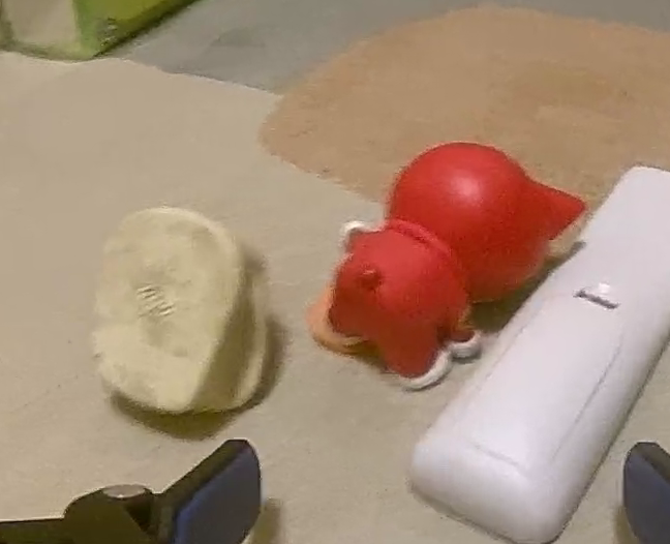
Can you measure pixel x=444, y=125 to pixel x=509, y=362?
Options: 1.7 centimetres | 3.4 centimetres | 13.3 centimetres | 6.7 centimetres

13.3 centimetres

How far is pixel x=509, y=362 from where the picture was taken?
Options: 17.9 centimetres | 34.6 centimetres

17.9 centimetres

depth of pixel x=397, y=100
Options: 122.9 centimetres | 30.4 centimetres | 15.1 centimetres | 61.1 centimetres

30.4 centimetres

